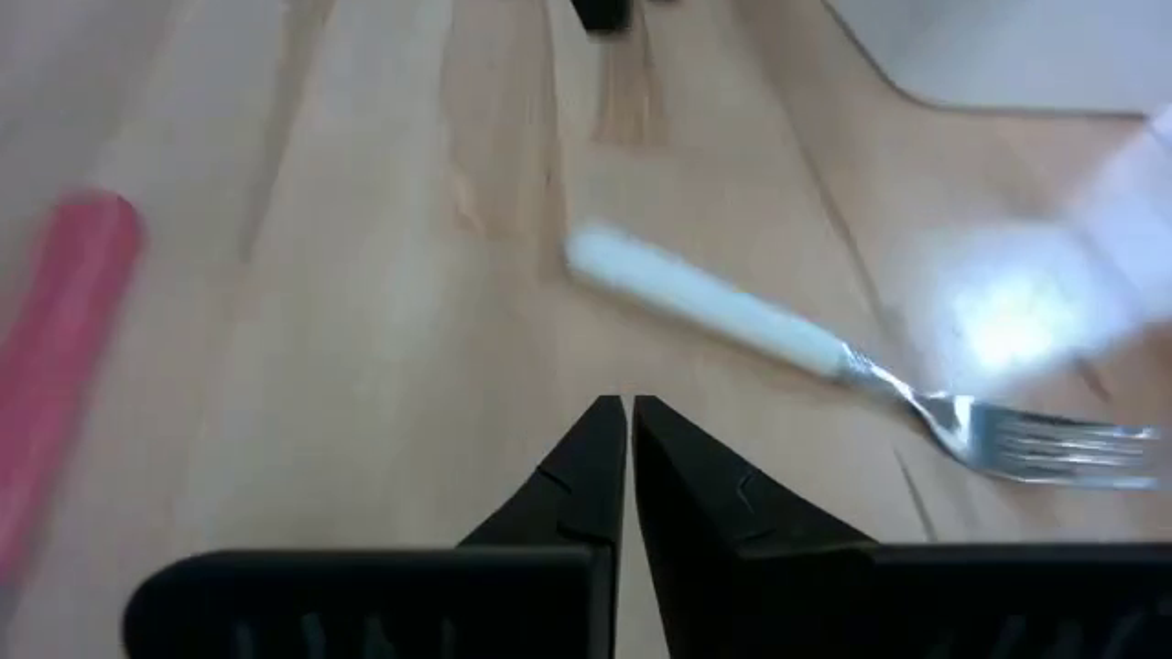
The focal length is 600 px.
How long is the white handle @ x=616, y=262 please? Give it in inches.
3.6
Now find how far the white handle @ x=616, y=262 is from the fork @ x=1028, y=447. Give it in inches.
5.2
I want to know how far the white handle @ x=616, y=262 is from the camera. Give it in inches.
7.2
